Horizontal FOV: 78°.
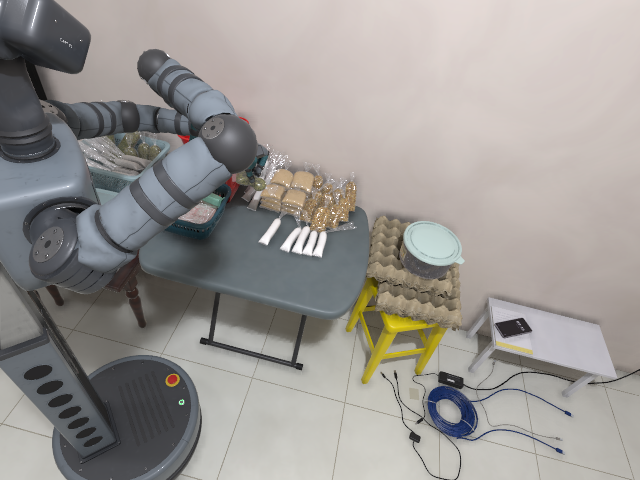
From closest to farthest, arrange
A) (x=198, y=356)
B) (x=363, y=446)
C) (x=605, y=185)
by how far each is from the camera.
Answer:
(x=605, y=185) < (x=363, y=446) < (x=198, y=356)

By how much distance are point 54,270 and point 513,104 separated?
4.085 feet

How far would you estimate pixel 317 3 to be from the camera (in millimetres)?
1125

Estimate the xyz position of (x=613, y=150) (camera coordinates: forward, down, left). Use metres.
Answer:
(1.239, -0.280, -0.917)

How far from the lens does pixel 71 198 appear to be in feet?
1.901

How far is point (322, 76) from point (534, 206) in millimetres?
882

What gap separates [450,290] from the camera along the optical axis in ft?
4.563

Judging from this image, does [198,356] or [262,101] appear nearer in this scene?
[262,101]

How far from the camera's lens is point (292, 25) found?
3.869ft

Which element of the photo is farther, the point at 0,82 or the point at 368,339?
the point at 368,339

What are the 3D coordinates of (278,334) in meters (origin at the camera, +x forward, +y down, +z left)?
(1.845, 0.440, 0.193)

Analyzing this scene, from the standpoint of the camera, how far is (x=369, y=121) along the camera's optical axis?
1339mm

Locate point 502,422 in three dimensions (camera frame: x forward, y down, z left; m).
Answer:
(1.704, 0.784, -0.784)

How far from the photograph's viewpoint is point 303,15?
3.787 feet

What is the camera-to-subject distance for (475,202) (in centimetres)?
147.3

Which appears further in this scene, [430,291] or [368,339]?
[368,339]

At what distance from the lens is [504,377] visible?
185.6 centimetres

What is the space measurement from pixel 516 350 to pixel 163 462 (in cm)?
135.5

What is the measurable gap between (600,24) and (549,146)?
357 millimetres

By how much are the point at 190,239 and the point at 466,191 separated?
0.987m

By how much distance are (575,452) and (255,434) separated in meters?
1.331

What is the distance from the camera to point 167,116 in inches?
39.00

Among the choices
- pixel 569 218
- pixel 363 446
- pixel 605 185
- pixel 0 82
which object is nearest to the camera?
pixel 0 82
